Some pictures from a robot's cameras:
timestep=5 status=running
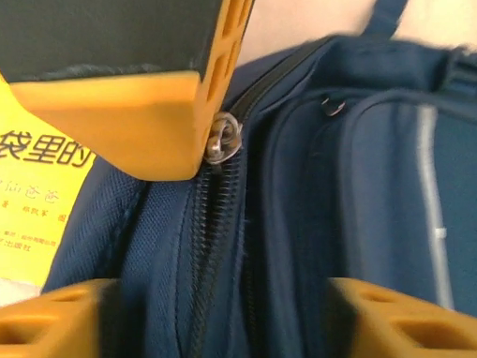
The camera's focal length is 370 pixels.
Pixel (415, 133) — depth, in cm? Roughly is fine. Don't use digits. eighteen centimetres
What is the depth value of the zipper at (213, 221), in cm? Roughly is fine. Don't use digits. nine centimetres
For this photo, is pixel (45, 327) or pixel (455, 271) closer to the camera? pixel (45, 327)
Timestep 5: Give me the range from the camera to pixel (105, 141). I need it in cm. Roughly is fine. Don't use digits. seven centimetres
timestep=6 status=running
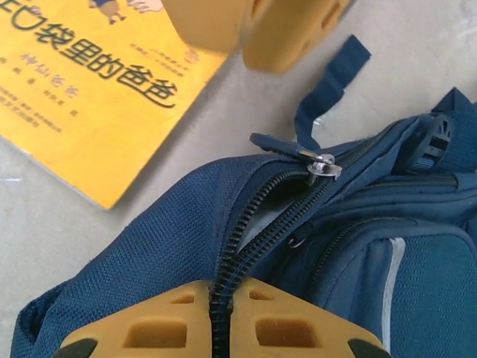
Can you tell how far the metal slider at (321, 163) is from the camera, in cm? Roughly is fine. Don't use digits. eleven centimetres
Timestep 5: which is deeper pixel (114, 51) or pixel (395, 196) pixel (395, 196)
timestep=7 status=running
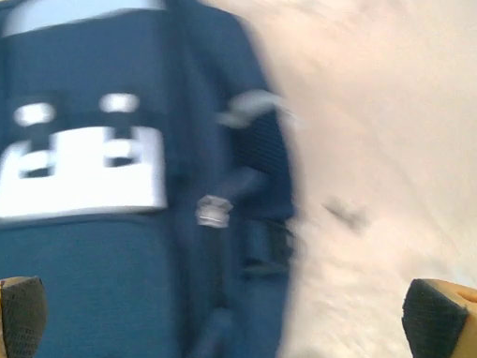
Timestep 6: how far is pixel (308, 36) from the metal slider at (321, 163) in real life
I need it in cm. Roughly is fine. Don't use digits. five centimetres
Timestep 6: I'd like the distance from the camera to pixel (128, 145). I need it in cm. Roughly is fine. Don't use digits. twenty centimetres
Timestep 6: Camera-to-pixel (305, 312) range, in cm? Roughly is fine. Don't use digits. seven centimetres
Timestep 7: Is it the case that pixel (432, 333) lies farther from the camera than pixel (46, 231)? no
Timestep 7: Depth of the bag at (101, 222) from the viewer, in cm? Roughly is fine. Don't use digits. twenty-two centimetres
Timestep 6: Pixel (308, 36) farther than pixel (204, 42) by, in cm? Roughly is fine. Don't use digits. four centimetres
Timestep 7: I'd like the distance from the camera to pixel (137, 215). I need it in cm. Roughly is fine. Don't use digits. twenty-two centimetres
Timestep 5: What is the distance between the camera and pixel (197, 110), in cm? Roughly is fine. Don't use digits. six centimetres
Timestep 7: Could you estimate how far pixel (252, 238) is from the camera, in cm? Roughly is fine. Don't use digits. twenty-three centimetres
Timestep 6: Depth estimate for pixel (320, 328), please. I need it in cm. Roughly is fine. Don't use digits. seven centimetres
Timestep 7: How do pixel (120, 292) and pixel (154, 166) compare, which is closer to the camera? pixel (120, 292)
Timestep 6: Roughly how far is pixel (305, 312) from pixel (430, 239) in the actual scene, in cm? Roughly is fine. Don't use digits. twelve centimetres
